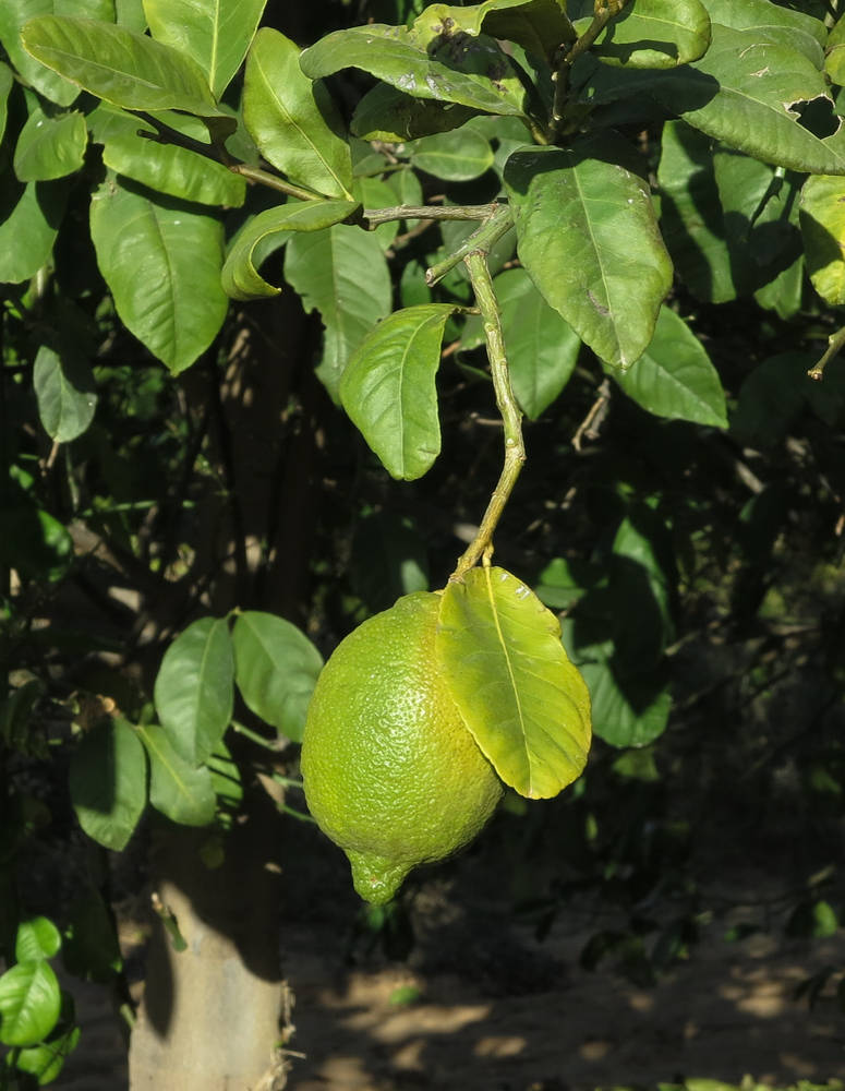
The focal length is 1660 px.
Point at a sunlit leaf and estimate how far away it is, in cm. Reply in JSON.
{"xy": [514, 681], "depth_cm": 49.0}
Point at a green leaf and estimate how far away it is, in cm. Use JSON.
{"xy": [592, 240], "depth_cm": 51.2}
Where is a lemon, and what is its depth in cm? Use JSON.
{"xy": [394, 753], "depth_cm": 52.9}
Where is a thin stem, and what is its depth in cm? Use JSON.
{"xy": [503, 407], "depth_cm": 47.4}
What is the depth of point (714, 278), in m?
0.693
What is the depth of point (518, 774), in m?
0.471
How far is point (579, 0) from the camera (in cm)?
55.2
